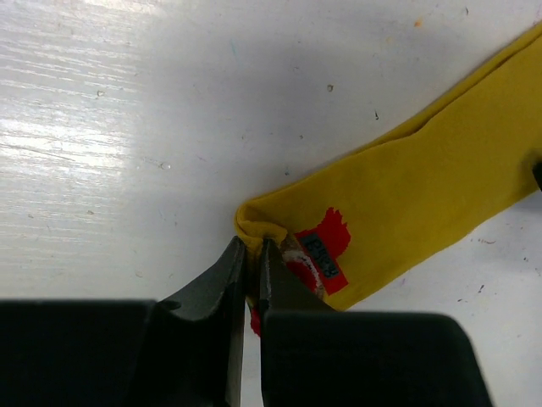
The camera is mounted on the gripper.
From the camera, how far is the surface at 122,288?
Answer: Approx. 156 millimetres.
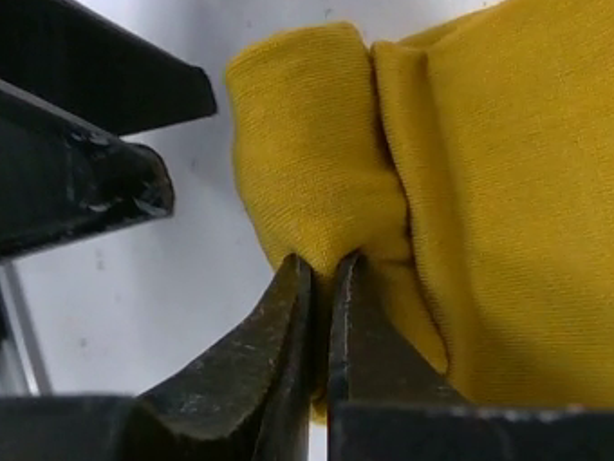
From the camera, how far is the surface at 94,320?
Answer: Approx. 299 millimetres.
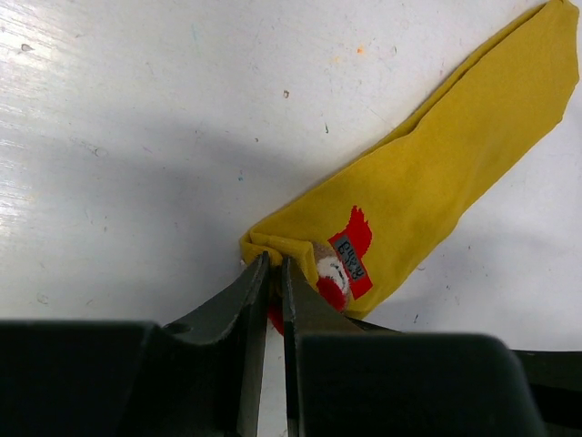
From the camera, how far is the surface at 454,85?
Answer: Approx. 191 millimetres.
